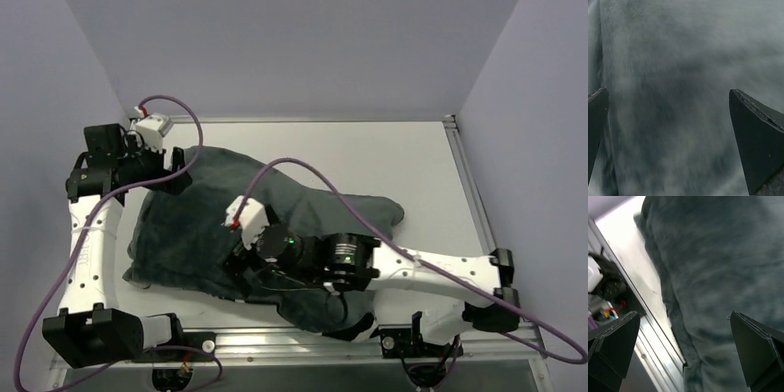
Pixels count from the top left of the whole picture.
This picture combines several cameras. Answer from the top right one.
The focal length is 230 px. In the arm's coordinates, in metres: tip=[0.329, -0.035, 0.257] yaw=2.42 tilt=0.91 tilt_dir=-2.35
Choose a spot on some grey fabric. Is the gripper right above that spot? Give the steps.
Grey fabric: at (684, 41)
Spot straight below the gripper: (667, 88)
Gap right in the picture ~ 0.015 m
Gap up in the picture ~ 0.043 m
Picture right, in the arm's axes = (cos(yaw), sin(yaw)) = (cos(2.42), sin(2.42)) = (-0.751, 0.661)
Picture up, in the arm's axes = (-sin(yaw), cos(yaw)) = (-0.661, -0.751)
Move = gap right * picture right + gap up * picture up = 0.015 * (-0.751, 0.661) + 0.043 * (-0.661, -0.751) = (-0.040, -0.022) m
New position = tip + move = (0.329, -0.035) + (-0.040, -0.022) = (0.289, -0.057) m
Length of the move = sqrt((-0.040)**2 + (-0.022)**2) = 0.046 m
Lined up (within 0.02 m)? 0.046 >= 0.02, so no
